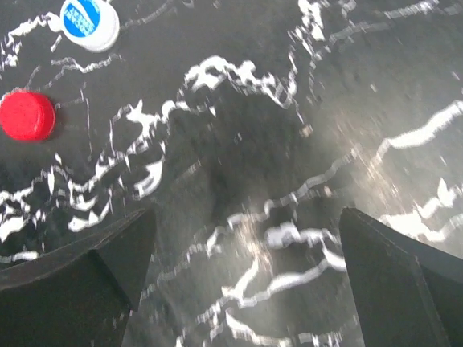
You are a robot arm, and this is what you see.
### Which side of the frame, right or left, holds the red cap located at x=26, y=110?
Left.

### Suppose the picture were reflected as in a mirror. Where would the gripper sit relative to the red cap located at x=26, y=110, left or right?
Left.

